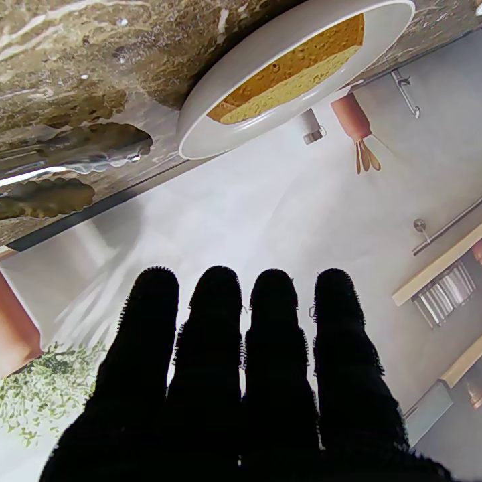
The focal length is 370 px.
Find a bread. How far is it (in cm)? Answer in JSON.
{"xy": [301, 69], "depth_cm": 31.0}
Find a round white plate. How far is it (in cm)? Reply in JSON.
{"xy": [260, 52], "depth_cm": 24.8}
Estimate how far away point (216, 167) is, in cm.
70.4
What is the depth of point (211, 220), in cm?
68.7
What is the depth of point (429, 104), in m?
0.923
